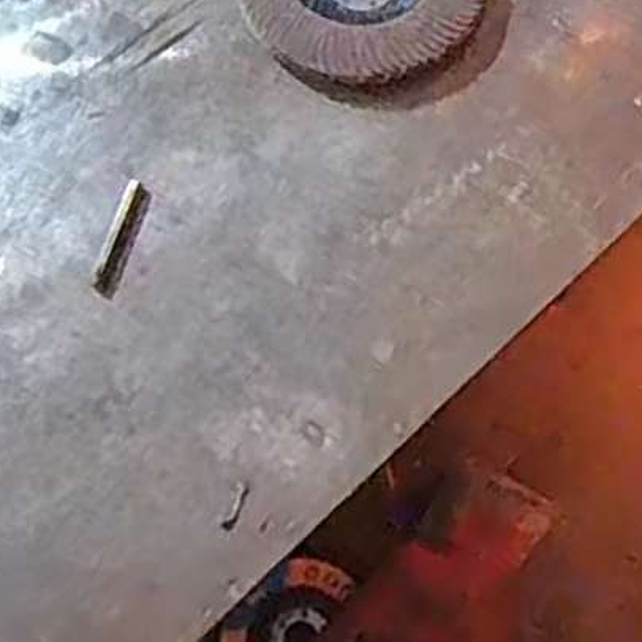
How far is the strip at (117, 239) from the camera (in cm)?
41.0
